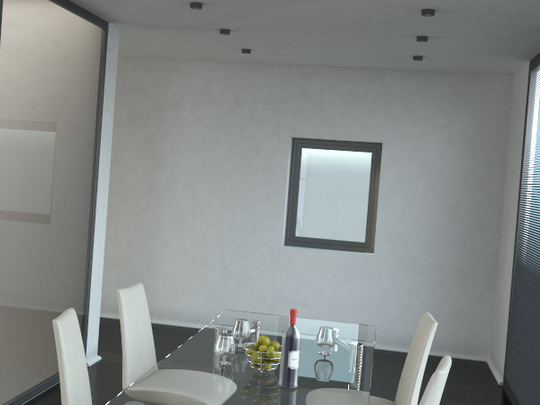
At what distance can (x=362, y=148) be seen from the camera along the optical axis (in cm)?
795

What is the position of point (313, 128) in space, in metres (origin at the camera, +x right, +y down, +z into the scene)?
(0.43, -0.72, 7.81)

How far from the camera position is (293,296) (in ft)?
25.9

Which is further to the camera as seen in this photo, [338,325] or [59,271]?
[59,271]

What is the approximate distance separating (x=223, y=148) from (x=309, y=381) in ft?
15.5

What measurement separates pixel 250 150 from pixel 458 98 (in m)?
2.05

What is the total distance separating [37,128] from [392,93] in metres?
3.83

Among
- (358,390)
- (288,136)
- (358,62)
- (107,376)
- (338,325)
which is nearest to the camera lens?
(358,390)

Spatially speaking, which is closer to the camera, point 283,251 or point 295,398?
point 295,398

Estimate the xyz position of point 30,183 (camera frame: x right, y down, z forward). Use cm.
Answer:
(-152, -12, 496)

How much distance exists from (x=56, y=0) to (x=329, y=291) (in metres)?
4.02

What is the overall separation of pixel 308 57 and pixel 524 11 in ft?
8.83

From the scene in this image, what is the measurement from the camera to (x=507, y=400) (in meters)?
6.26

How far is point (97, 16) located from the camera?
19.2 ft

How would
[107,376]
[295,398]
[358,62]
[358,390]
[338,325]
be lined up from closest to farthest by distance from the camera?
1. [295,398]
2. [358,390]
3. [338,325]
4. [107,376]
5. [358,62]

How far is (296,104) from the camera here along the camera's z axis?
783cm

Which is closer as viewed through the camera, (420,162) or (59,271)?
(59,271)

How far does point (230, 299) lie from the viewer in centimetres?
799

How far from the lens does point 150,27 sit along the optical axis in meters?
6.16

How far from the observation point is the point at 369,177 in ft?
26.1

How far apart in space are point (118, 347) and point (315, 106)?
9.79ft

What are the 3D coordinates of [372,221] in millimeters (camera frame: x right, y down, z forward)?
(1017, 190, 7956)

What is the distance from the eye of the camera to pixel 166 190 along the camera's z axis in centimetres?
805
